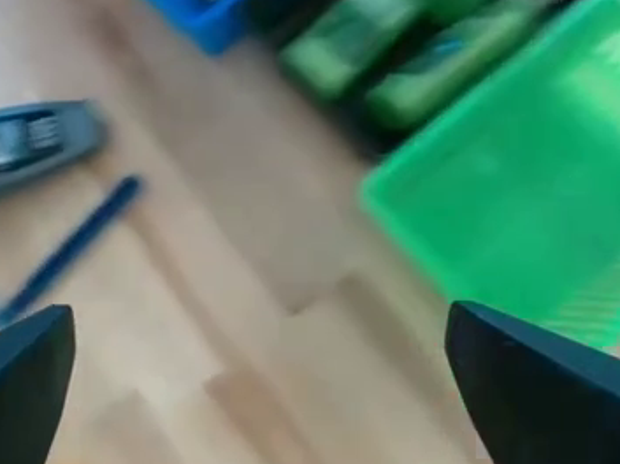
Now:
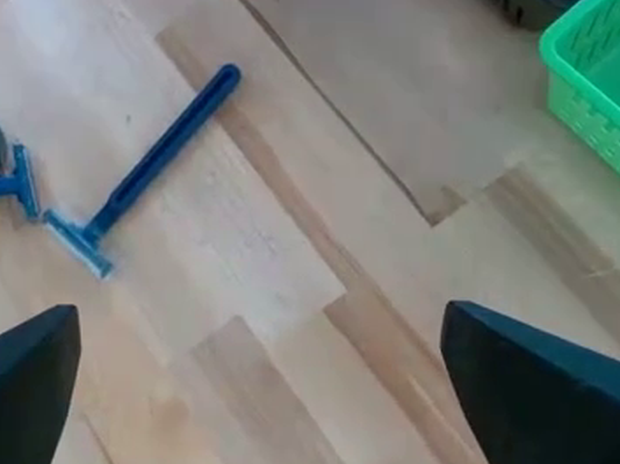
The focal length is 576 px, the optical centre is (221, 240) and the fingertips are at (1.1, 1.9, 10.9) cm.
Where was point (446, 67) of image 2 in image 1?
[305, 185]
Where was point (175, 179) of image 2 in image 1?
[84, 269]
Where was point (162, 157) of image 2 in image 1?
[74, 250]
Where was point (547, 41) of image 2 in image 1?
[364, 188]
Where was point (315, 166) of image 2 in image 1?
[200, 263]
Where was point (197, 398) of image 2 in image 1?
[95, 462]
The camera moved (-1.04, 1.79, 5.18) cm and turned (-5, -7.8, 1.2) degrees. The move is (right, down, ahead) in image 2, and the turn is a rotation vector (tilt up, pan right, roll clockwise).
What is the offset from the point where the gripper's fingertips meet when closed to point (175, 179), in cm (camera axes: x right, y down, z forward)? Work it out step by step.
Same point in image 1: (84, 269)
Lens distortion: small
Without the rotation = (84, 269) rotated by (5, 7.8, -1.2) degrees = (165, 221)
Parallax in y = 221 - 179 = 42 px
Pixels from centre = 221 - 240 = -19 px
Depth = (focal length × move down - pixels from centre × move ahead) / parallax = (576 × 1.79 - (-19) × 5.18) / 42 = (1031.04 - (-98.42)) / 42 = 1129.46 / 42 = 26.9 cm
Right of the camera = (x - centre x) × depth / focal length = (175 - 221) × 26.9 / 576 = -2.1 cm
Down from the camera = (y - centre y) × depth / focal length = (179 - 240) × 26.9 / 576 = -2.8 cm
From the fingertips = (right, down, depth) - fingertips = (-2.1, -2.8, 26.9) - (1.1, 1.9, 10.9) = (-3.2, -4.7, 16.0) cm
Would the fingertips close on that exact spot? no
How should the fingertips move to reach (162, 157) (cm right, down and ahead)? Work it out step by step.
Same point in image 1: (74, 250)
Lens distortion: small
Without the rotation = (74, 250) rotated by (5, 7.8, -1.2) degrees = (155, 202)
Parallax in y = 202 - 157 = 45 px
Pixels from centre = 202 - 240 = -38 px
Depth = (focal length × move down - pixels from centre × move ahead) / parallax = (576 × 1.79 - (-38) × 5.18) / 45 = (1031.04 - (-196.84)) / 45 = 1227.88 / 45 = 27.3 cm
Right of the camera = (x - centre x) × depth / focal length = (162 - 221) × 27.3 / 576 = -2.8 cm
Down from the camera = (y - centre y) × depth / focal length = (157 - 240) × 27.3 / 576 = -3.9 cm
From the fingertips = (right, down, depth) - fingertips = (-2.8, -3.9, 27.3) - (1.1, 1.9, 10.9) = (-3.9, -5.8, 16.4) cm
Would the fingertips close on that exact spot? no
